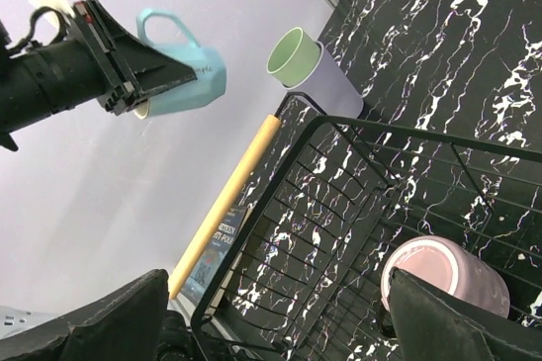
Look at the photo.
Q: More than 0.03 m wide: is that true of the green cup at (294,56)?
[a] No
[b] Yes
A: b
Q: Figure out whether the blue mug or the mauve cup at (430,257) is nearer the camera.
[a] the mauve cup
[b] the blue mug
A: a
